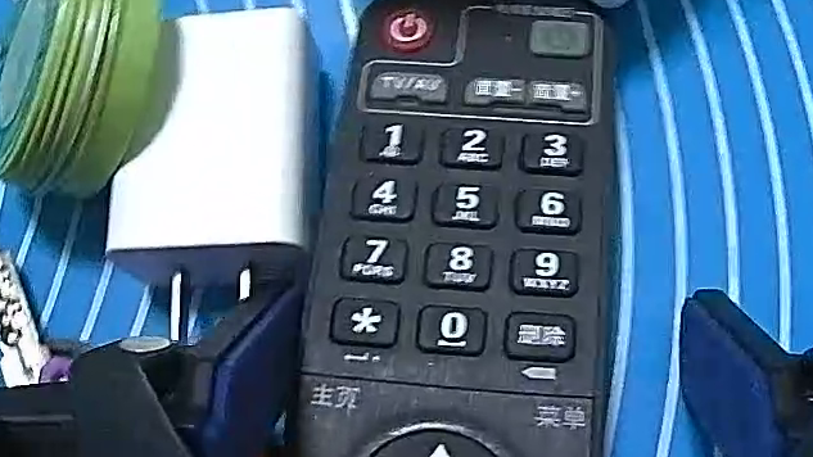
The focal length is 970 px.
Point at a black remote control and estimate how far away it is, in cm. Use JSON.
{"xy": [455, 325], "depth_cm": 14.8}
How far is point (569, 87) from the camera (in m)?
0.170
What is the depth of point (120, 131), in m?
0.155
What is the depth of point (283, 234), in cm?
15.4
